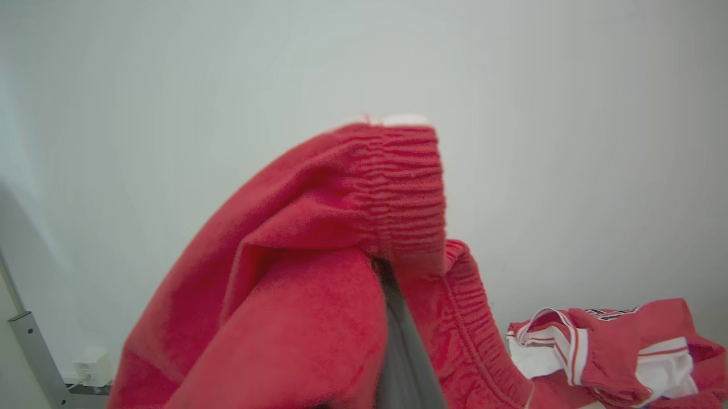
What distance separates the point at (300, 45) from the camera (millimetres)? ~553 millimetres
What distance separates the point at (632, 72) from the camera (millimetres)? ~501 millimetres
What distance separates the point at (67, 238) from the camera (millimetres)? ~737 millimetres
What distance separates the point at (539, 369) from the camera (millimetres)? ~320 millimetres
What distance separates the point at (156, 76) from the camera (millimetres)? ~594 millimetres
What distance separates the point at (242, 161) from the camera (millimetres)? ~632 millimetres
